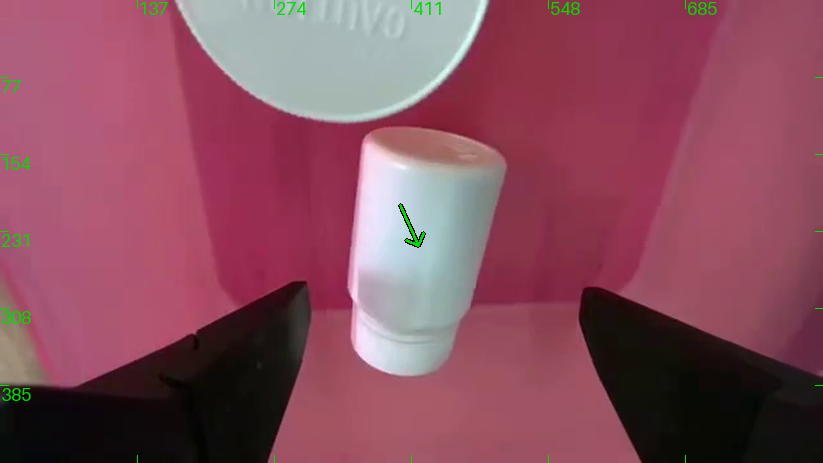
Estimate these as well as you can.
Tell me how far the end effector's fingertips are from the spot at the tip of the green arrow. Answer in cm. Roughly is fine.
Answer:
2 cm
